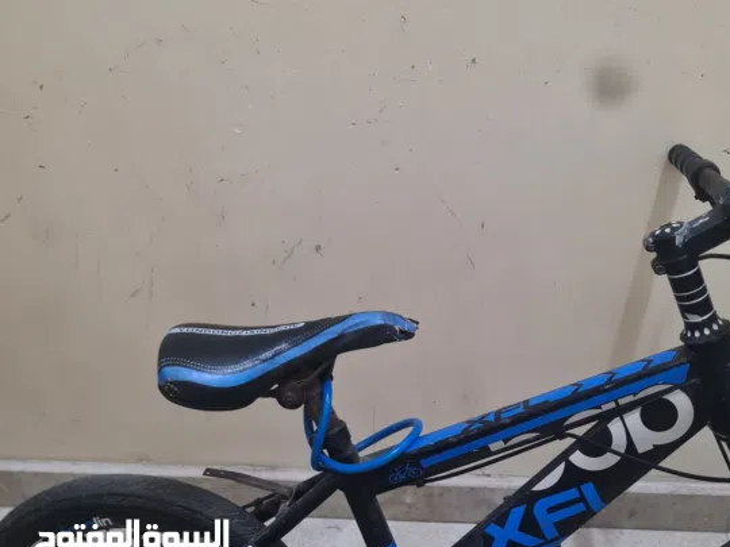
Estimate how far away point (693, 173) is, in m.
0.812
